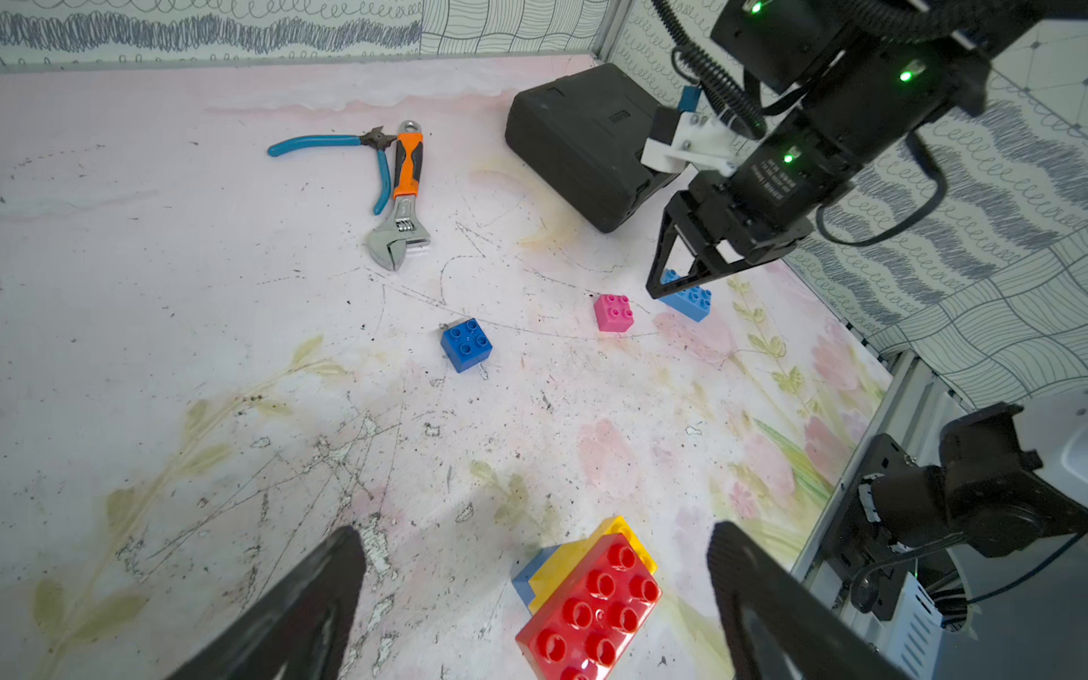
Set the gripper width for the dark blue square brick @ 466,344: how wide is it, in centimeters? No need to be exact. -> 4 cm
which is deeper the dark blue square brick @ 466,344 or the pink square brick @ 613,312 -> the pink square brick
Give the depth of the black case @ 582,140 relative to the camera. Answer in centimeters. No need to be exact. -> 45 cm
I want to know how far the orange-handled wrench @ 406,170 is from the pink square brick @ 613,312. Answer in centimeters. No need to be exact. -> 26 cm
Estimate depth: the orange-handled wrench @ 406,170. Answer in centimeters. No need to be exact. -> 40 cm
